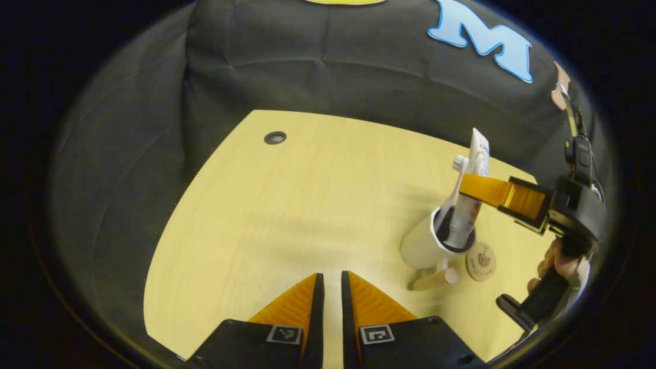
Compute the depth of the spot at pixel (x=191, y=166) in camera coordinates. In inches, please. About 29.8 inches.
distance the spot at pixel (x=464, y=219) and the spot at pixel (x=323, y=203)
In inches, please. About 9.5 inches.
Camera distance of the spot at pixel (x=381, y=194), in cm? About 37.2 centimetres.
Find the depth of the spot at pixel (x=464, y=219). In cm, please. About 19.0 centimetres.
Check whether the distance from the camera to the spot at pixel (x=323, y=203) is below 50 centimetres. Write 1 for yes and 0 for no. 1
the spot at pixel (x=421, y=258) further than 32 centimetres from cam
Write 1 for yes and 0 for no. 0
